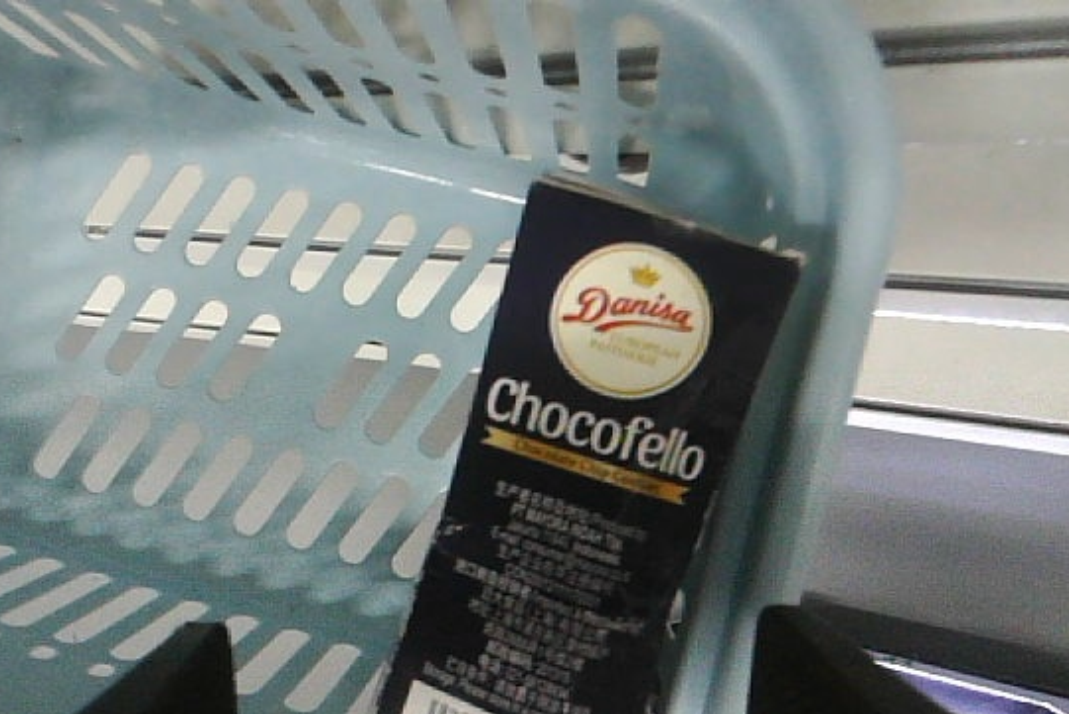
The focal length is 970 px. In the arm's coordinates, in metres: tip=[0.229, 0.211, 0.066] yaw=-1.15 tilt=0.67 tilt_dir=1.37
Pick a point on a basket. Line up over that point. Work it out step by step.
Basket: at (151, 396)
Spot straight below the gripper: (583, 646)
Offset right in the picture ~ -0.197 m
Offset up in the picture ~ 0.041 m
Picture right, in the arm's axes = (cos(yaw), sin(yaw)) = (cos(-1.15), sin(-1.15)) = (0.408, -0.913)
Picture up, in the arm's axes = (-sin(yaw), cos(yaw)) = (0.913, 0.408)
Move = offset right * picture right + offset up * picture up = -0.197 * (0.408, -0.913) + 0.041 * (0.913, 0.408) = (-0.043, 0.197) m
New position = tip + move = (0.229, 0.211) + (-0.043, 0.197) = (0.186, 0.408) m
Length of the move = sqrt((-0.043)**2 + 0.197**2) = 0.202 m
Lined up to begin with (within 0.02 m)? 0.202 >= 0.02, so no
